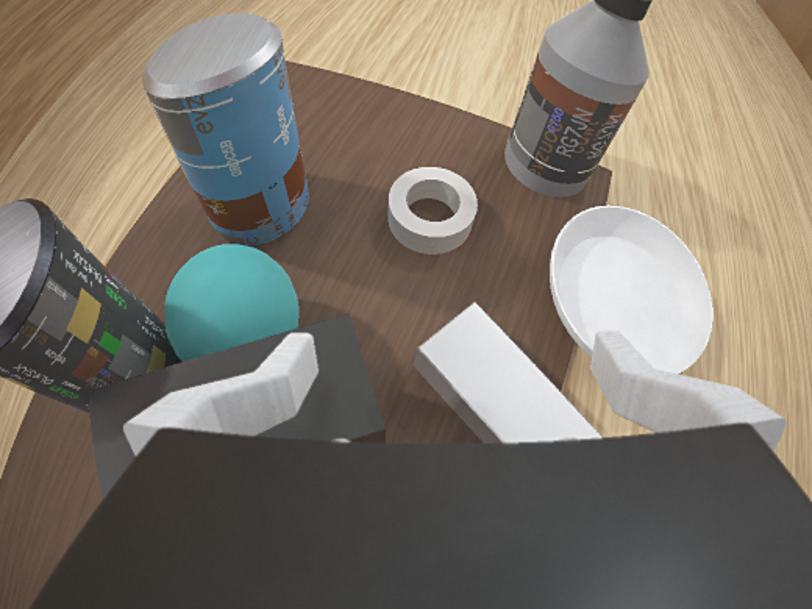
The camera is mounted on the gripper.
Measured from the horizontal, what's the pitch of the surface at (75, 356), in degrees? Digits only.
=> 90
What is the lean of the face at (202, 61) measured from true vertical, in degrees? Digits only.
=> 90
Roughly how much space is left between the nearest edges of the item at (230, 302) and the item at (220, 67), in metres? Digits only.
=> 0.023
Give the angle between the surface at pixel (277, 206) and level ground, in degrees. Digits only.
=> 90
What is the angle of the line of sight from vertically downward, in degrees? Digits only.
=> 24
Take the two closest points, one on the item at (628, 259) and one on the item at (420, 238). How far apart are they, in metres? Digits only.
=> 0.049
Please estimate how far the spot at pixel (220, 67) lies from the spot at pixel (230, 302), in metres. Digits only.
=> 0.096
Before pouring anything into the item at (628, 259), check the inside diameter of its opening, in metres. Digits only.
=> 0.111
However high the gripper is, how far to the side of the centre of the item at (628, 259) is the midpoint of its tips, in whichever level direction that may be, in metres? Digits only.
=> 0.144
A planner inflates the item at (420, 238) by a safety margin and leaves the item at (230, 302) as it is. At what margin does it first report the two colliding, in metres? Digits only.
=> 0.071
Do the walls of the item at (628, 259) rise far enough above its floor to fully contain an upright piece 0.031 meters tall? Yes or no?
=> No.
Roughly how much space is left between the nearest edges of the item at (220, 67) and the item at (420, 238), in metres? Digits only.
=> 0.051
